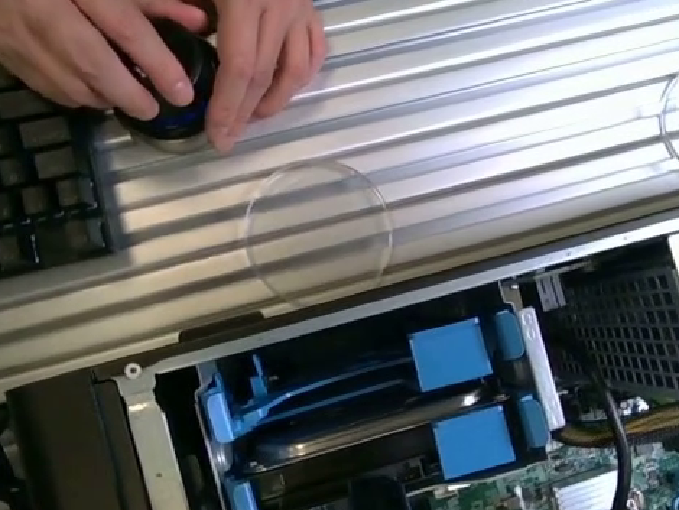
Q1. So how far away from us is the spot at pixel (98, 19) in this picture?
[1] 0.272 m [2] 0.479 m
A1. 1

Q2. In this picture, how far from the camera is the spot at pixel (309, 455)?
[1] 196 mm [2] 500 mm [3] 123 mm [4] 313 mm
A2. 1

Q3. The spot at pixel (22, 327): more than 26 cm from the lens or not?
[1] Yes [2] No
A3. 1

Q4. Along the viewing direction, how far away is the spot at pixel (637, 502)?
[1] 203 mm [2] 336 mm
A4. 2

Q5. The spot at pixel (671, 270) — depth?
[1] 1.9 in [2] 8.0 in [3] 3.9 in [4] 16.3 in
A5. 2

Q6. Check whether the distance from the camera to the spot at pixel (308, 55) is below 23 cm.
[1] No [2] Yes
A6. 1

